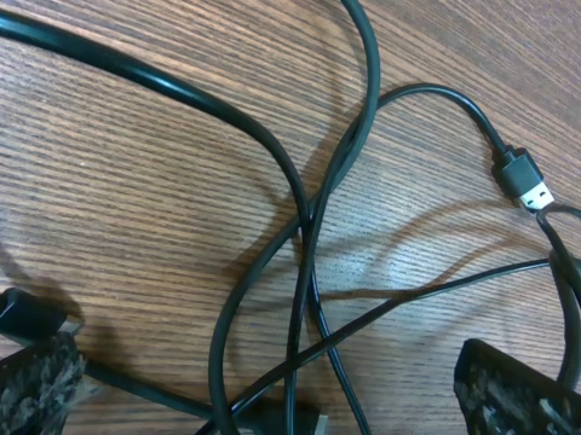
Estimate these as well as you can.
For the point at column 124, row 192 and the point at column 531, row 347, whose distance to the camera is larger?
(A) the point at column 124, row 192
(B) the point at column 531, row 347
Answer: B
Could you estimate how far the point at column 90, row 315 is from the camera?
(A) 106 mm
(B) 220 mm
Answer: A
Tell me the distance from the viewpoint to the point at column 203, row 69.
(A) 55 mm
(B) 113 mm
Answer: B
Please determine how far apart the point at column 90, row 315 and the point at column 203, row 69 are.
(A) 36 mm
(B) 77 mm
Answer: B
Estimate the distance from the camera to the point at column 91, row 357.
(A) 108 mm
(B) 64 mm
Answer: A
the depth at the point at column 153, row 129?
(A) 164 mm
(B) 108 mm
(C) 71 mm
(D) 47 mm
Answer: B
